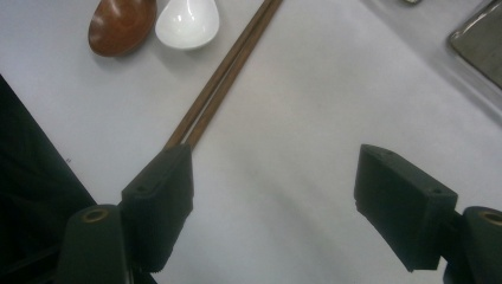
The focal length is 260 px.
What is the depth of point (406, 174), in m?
0.074
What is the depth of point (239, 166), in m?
0.171
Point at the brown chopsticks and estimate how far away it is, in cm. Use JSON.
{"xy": [221, 89], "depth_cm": 18.1}
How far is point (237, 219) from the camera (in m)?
0.164
